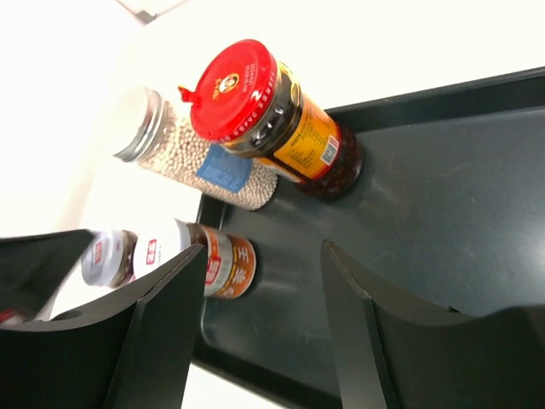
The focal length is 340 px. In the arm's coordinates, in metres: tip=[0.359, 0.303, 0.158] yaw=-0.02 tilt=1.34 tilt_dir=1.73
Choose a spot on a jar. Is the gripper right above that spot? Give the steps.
Jar: pixel (250, 108)
Going straight down, the gripper lands at: (379, 290)
Offset right in the image ~ -0.006 m
Offset up in the image ~ 0.080 m
Image right, in the arm's axes = (cos(yaw), sin(yaw)) = (cos(-0.02), sin(-0.02)) = (1.000, -0.020)
Image up, in the arm's axes = (-sin(yaw), cos(yaw)) = (0.020, 1.000)
Move = offset right * image right + offset up * image up = -0.006 * (1.000, -0.020) + 0.080 * (0.020, 1.000) = (-0.004, 0.080) m
Goal = tip + move = (0.359, 0.303) + (-0.004, 0.080) = (0.355, 0.383) m
Distance to move = sqrt((-0.004)**2 + 0.080**2) = 0.080 m
Lined up (within 0.02 m)? 0.080 >= 0.02, so no
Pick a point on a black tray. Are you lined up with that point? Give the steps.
Black tray: pixel (441, 215)
Going straight down, the gripper lands at: (379, 290)
Offset right in the image ~ 0.052 m
Offset up in the image ~ 0.046 m
Image right, in the arm's axes = (cos(yaw), sin(yaw)) = (cos(-0.02), sin(-0.02)) = (1.000, -0.020)
Image up, in the arm's axes = (-sin(yaw), cos(yaw)) = (0.020, 1.000)
Move = offset right * image right + offset up * image up = 0.052 * (1.000, -0.020) + 0.046 * (0.020, 1.000) = (0.053, 0.045) m
Goal = tip + move = (0.359, 0.303) + (0.053, 0.045) = (0.412, 0.348) m
Distance to move = sqrt(0.053**2 + 0.045**2) = 0.070 m
Lined up (within 0.02 m)? 0.070 >= 0.02, so no
